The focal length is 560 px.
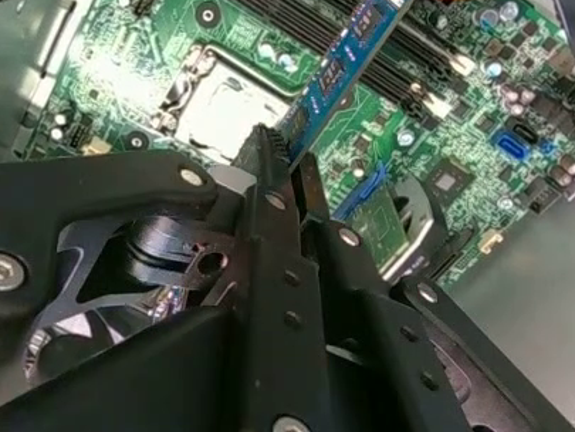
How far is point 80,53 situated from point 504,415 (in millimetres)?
241

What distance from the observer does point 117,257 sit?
0.110 metres

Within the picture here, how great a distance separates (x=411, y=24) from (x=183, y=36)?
0.340 feet

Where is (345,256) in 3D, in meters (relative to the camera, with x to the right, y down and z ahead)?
(0.012, 0.009, 0.124)

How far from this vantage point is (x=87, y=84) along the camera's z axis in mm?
272

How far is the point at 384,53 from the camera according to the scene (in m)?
0.264

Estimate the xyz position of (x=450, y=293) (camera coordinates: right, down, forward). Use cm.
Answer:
(9.3, 4.5, 33.5)

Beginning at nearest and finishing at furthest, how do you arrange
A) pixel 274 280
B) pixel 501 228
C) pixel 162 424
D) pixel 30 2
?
pixel 162 424 < pixel 274 280 < pixel 30 2 < pixel 501 228

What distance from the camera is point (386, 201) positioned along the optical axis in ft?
0.875

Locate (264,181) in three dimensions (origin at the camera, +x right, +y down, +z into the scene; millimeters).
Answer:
(-6, -8, 136)

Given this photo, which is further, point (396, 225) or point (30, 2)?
point (396, 225)

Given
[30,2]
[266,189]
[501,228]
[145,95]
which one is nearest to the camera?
[266,189]

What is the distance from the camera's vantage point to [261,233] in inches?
4.34

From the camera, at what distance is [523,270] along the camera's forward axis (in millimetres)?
298

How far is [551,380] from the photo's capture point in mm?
250

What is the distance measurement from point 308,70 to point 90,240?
7.66 inches

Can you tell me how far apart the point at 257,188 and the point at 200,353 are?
0.054 meters

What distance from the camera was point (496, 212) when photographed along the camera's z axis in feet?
1.012

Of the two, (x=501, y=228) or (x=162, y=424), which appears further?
(x=501, y=228)

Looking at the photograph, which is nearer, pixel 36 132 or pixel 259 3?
pixel 259 3

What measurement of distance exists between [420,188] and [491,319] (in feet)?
0.302

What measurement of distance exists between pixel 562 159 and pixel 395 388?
24.5cm

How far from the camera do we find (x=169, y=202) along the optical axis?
0.107m
